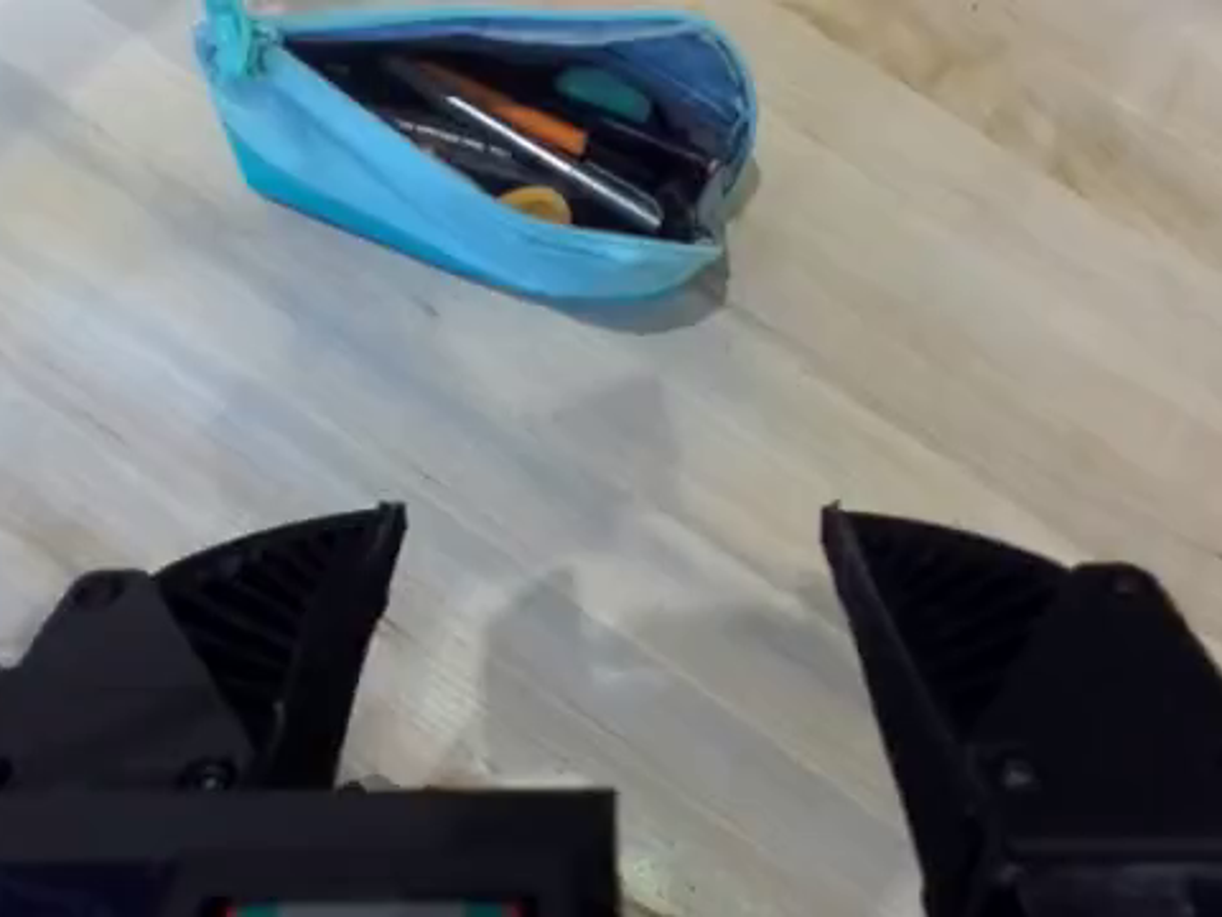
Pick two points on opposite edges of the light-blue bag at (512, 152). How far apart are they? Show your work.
Physical size ≈ 22.1 cm
Endpoints: (232, 146), (746, 158)
Size in pixels = √((746 - 232)² + (158 - 146)²) = 514 px
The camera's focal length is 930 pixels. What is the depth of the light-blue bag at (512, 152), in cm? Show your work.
Distance = focal length · physical size / size in pixels = 930 · 22.1 / 514 = 40.0 cm
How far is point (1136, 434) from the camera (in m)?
0.412
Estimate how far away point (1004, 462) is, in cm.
41.3
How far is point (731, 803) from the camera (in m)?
0.400
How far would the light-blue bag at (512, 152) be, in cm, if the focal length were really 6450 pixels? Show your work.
Distance = focal length · physical size / size in pixels = 6450 · 22.1 / 514 = 277.3 cm
